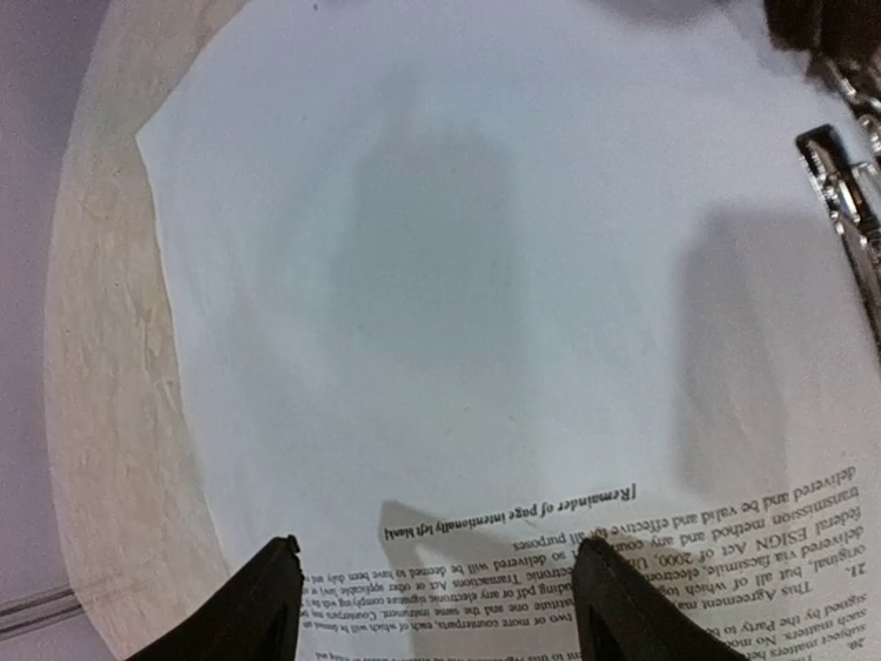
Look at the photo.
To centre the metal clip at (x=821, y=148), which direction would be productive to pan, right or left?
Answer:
right
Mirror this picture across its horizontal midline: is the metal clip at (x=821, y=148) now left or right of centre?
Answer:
right
